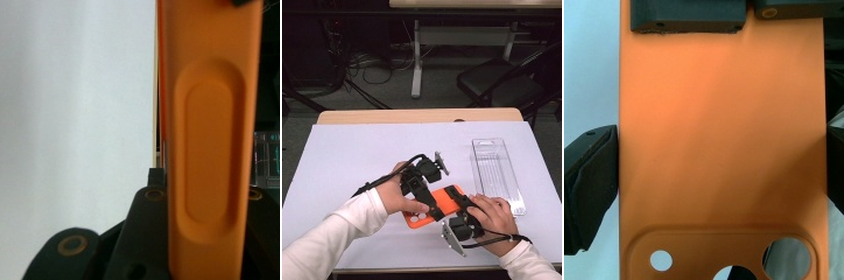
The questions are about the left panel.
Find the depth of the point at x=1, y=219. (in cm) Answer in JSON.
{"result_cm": 16.9}
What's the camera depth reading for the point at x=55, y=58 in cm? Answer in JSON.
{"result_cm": 22.0}
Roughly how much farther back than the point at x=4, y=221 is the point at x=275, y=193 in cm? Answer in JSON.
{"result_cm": 132.3}
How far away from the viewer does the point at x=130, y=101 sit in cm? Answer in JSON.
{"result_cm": 37.3}
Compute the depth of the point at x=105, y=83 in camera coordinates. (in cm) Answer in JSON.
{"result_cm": 30.4}
